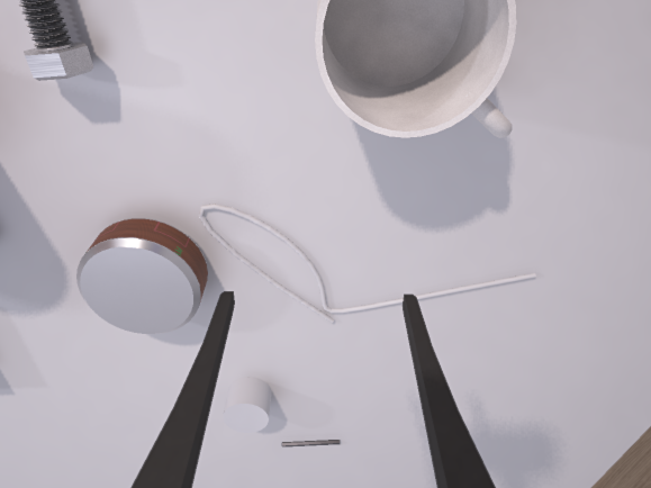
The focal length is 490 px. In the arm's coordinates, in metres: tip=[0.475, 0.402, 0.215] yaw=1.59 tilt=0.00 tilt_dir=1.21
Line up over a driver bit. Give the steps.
Driver bit: at (310, 443)
Where the gripper would land: (321, 83)
Gap right in the picture ≈ -0.003 m
Gap up in the picture ≈ -0.349 m
Picture right, in the arm's axes = (cos(yaw), sin(yaw)) = (cos(1.59), sin(1.59)) = (-0.019, 1.000)
Picture up, in the arm's axes = (-sin(yaw), cos(yaw)) = (-1.000, -0.019)
Move = gap right · picture right + gap up · picture up = -0.003 · (-0.019, 1.000) + (-0.349) · (-1.000, -0.019) = (0.349, 0.004) m
Target = tip + move = (0.475, 0.402) + (0.349, 0.004) = (0.824, 0.406) m
Length of the move = √(0.349² + 0.004²) = 0.349 m
Lined up before moving (within 0.02 m)? 0.349 ≥ 0.02, so no
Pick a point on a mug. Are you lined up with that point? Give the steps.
Mug: at (415, 55)
Where the gripper would land: (321, 83)
Gap right in the picture ≈ 0.054 m
Gap up in the picture ≈ 0.019 m
Picture right, in the arm's axes = (cos(yaw), sin(yaw)) = (cos(1.59), sin(1.59)) = (-0.019, 1.000)
Picture up, in the arm's axes = (-sin(yaw), cos(yaw)) = (-1.000, -0.019)
Move = gap right · picture right + gap up · picture up = 0.054 · (-0.019, 1.000) + 0.019 · (-1.000, -0.019) = (-0.020, 0.054) m
Target = tip + move = (0.475, 0.402) + (-0.020, 0.054) = (0.455, 0.456) m
Length of the move = √((-0.020)² + 0.054²) = 0.058 m
Lined up (within 0.02 m)? 0.058 ≥ 0.02, so no
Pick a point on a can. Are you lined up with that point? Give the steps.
Can: at (143, 276)
Where the gripper would land: (321, 83)
Gap right in the picture ≈ -0.118 m
Gap up in the picture ≈ -0.121 m
Picture right, in the arm's axes = (cos(yaw), sin(yaw)) = (cos(1.59), sin(1.59)) = (-0.019, 1.000)
Picture up, in the arm's axes = (-sin(yaw), cos(yaw)) = (-1.000, -0.019)
Move = gap right · picture right + gap up · picture up = -0.118 · (-0.019, 1.000) + (-0.121) · (-1.000, -0.019) = (0.123, -0.116) m
Target = tip + move = (0.475, 0.402) + (0.123, -0.116) = (0.598, 0.286) m
Length of the move = √(0.123² + (-0.116)²) = 0.169 m
Lined up (within 0.02 m)? 0.169 ≥ 0.02, so no
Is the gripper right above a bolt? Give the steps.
Bolt: at (51, 38)
Where the gripper would land: (321, 83)
Gap right in the picture ≈ -0.145 m
Gap up in the picture ≈ 0.026 m
Picture right, in the arm's axes = (cos(yaw), sin(yaw)) = (cos(1.59), sin(1.59)) = (-0.019, 1.000)
Picture up, in the arm's axes = (-sin(yaw), cos(yaw)) = (-1.000, -0.019)
Move = gap right · picture right + gap up · picture up = -0.145 · (-0.019, 1.000) + 0.026 · (-1.000, -0.019) = (-0.023, -0.145) m
Target = tip + move = (0.475, 0.402) + (-0.023, -0.145) = (0.452, 0.257) m
Length of the move = √((-0.023)² + (-0.145)²) = 0.147 m
Lined up (within 0.02 m)? 0.147 ≥ 0.02, so no
